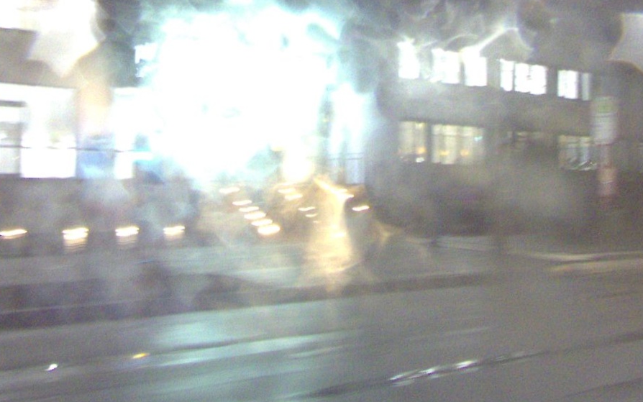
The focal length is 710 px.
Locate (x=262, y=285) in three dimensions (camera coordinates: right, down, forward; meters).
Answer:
(-0.85, 1.16, 10.14)

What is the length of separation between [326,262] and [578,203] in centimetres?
1407

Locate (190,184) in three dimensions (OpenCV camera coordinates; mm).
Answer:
(-3521, -418, 18885)

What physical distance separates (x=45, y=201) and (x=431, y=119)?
19.6m

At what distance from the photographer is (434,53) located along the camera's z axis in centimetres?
3170

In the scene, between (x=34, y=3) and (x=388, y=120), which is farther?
(x=388, y=120)

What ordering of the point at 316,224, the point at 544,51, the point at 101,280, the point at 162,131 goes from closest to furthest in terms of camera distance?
the point at 101,280 < the point at 316,224 < the point at 162,131 < the point at 544,51

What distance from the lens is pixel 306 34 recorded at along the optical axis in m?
26.6

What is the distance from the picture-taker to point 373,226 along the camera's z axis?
804 inches

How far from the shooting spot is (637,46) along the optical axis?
42918 millimetres

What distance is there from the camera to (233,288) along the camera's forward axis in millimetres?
9734

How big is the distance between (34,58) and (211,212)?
757cm

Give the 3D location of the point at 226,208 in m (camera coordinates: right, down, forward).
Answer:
(-2.43, 0.19, 17.91)

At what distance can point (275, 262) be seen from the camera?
12.4m

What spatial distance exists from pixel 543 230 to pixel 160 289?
1675 centimetres

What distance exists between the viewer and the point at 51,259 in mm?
11560

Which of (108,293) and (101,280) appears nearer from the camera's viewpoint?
(108,293)

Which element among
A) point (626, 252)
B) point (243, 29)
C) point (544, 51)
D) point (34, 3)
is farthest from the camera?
point (544, 51)

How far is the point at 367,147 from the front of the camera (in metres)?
29.5

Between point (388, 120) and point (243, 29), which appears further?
point (388, 120)

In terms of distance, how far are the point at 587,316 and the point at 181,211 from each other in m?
12.1

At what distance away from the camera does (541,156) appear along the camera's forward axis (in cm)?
3758

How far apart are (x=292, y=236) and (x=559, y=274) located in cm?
547
